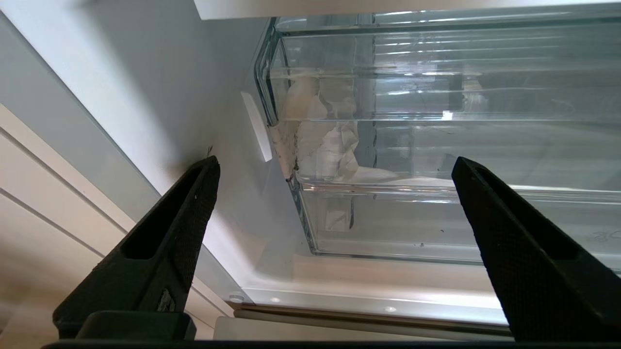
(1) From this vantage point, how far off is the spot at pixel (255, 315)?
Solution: 222 millimetres
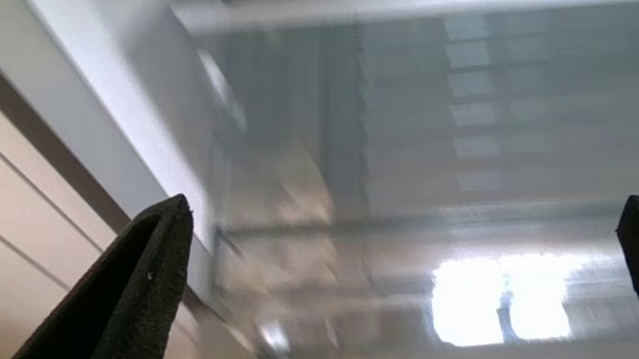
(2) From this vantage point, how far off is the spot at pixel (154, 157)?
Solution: 270 millimetres
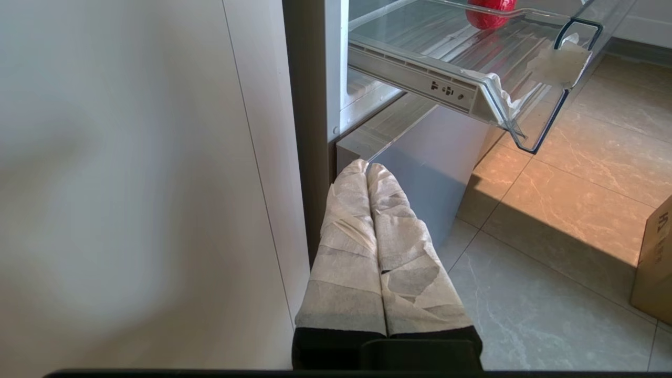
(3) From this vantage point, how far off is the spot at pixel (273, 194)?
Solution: 460 millimetres
